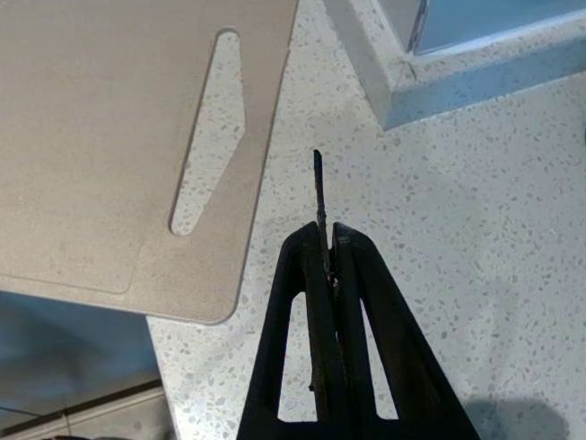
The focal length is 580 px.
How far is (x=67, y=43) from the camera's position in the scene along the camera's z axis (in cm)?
39.0

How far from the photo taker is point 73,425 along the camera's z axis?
1.178m

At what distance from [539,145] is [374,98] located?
0.107 metres

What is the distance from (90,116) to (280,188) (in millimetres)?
130

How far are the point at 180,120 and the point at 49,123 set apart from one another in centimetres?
8.2

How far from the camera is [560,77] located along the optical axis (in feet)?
1.274

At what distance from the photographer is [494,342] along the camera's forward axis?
1.034 feet

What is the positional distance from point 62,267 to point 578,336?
0.291 m

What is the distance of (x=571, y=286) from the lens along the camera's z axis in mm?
332

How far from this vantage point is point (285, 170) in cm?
35.3

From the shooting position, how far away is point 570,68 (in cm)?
38.3

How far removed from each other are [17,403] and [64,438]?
0.270 m

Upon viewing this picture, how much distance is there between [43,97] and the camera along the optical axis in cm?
37.2

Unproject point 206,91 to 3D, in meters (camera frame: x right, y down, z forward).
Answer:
(-0.056, -0.081, 0.375)

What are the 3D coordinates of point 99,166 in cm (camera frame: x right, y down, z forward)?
(-11.8, -3.2, 35.1)

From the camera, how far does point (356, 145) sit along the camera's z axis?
36.2 centimetres

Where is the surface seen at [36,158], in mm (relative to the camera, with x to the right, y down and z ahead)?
(-157, -37, 352)

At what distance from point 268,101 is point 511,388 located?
21.9cm

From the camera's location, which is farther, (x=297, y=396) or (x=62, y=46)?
(x=62, y=46)
